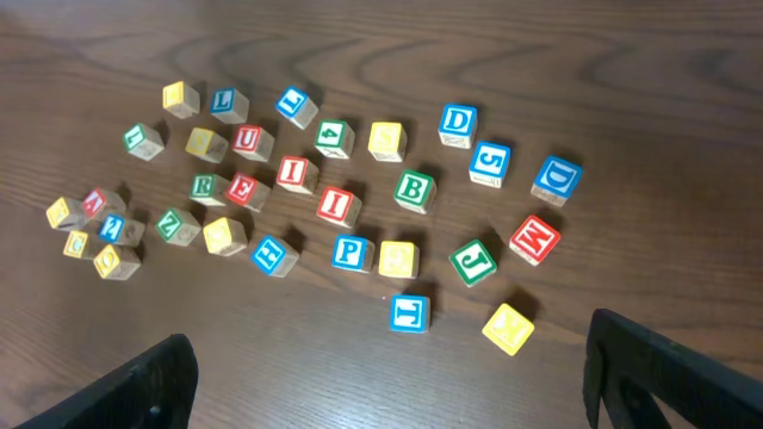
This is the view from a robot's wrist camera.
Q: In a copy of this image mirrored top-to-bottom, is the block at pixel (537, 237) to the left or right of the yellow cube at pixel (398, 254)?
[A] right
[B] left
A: A
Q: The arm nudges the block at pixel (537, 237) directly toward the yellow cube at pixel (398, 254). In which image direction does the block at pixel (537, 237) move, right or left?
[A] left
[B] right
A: A
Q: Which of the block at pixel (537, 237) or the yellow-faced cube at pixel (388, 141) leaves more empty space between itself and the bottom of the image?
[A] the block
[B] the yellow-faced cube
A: B
